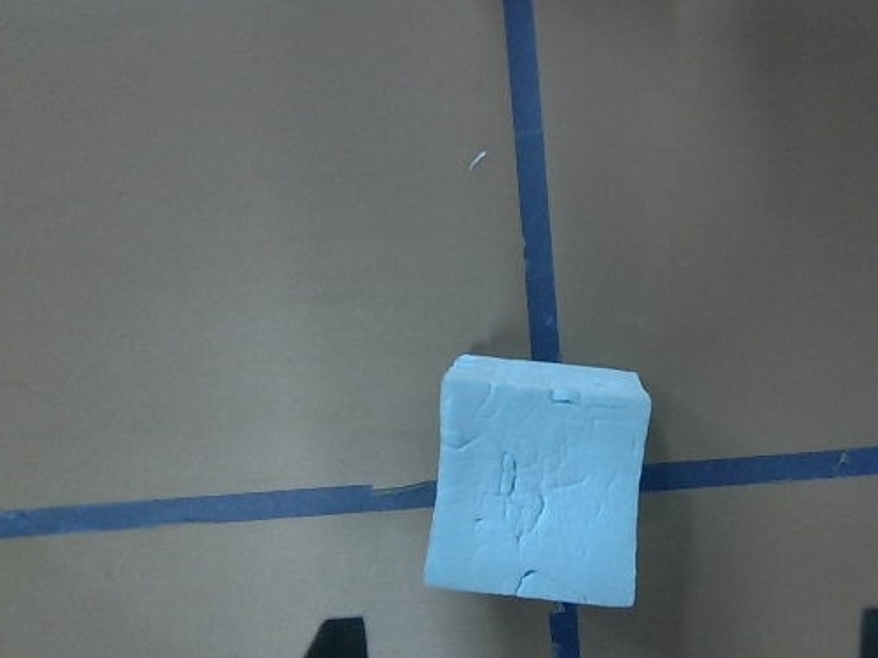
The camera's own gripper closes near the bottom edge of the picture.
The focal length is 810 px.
**Could you tell me how far to the left or right the block is from the fingers, in millimeters?**
Left by 13 mm.

**How far up or down in the gripper frame must the TCP shift to be aligned with the block?
[A] down by 23 mm [B] up by 23 mm**
B

